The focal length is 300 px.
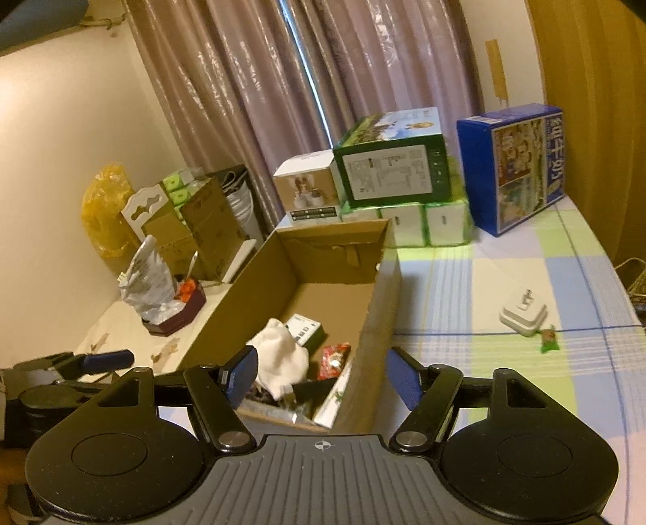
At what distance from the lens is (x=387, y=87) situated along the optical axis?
1.232 meters

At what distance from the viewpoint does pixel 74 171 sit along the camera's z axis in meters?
1.170

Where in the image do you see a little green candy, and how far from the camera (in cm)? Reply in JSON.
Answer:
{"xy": [549, 343], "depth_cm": 33.0}

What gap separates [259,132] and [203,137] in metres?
0.462

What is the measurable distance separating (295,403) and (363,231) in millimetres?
279

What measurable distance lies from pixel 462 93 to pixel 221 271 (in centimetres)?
145.3

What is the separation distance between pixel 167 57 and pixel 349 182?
70.04 inches

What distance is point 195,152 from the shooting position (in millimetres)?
1797

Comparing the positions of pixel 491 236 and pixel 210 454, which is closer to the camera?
pixel 210 454

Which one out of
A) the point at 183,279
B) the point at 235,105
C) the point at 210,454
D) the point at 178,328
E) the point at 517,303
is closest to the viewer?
the point at 210,454

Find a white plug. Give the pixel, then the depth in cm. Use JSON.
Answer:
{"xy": [524, 314], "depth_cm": 35.5}

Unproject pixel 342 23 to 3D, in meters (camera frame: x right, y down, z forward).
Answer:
(0.094, -1.230, 1.061)

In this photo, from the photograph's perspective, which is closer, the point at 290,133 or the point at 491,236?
the point at 491,236

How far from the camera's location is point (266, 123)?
1518mm

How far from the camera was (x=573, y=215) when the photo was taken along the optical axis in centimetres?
49.9

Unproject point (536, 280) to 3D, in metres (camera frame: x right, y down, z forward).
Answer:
(0.364, 0.002, 0.420)

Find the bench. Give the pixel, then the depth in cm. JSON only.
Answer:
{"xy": [505, 283], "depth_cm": 44.4}

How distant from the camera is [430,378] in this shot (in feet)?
0.290

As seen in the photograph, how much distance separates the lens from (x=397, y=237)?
0.591 metres

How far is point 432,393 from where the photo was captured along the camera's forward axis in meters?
0.074
